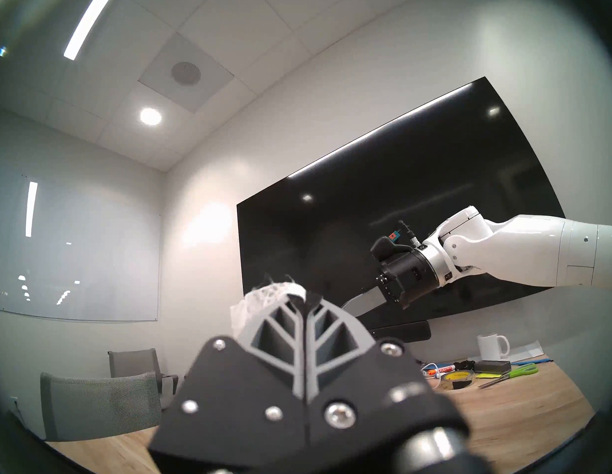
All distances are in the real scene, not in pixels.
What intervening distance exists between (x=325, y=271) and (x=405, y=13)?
1.849 metres

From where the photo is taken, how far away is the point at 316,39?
5.552 ft

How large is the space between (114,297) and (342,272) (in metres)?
2.228

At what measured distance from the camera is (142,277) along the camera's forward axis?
2.341 metres

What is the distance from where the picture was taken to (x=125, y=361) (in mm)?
1853

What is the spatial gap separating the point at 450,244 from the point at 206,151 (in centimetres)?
258.2

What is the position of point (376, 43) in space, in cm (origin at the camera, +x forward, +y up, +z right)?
(146.8, 132.8, 48.4)

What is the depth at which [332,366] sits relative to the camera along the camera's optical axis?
7.2 centimetres

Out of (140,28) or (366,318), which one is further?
(140,28)

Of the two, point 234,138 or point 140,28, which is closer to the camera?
point 140,28

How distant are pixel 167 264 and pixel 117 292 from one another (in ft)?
1.809

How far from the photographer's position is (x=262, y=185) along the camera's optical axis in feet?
5.895

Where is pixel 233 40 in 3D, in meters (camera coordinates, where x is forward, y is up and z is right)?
(1.613, 1.497, -0.551)

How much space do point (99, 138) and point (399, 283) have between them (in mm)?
3171

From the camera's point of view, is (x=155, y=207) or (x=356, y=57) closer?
(x=356, y=57)

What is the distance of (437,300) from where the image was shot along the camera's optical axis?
0.928 m

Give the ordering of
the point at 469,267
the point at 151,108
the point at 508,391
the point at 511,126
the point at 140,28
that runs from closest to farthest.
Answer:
the point at 469,267 → the point at 508,391 → the point at 511,126 → the point at 140,28 → the point at 151,108

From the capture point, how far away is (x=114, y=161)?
238.9 centimetres

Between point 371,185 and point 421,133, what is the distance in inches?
13.06

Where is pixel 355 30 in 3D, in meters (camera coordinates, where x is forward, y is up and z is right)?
(1.617, 1.582, 0.378)

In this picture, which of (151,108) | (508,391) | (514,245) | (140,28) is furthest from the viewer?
(151,108)

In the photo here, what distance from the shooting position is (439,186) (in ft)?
3.241

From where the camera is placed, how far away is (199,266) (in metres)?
2.064
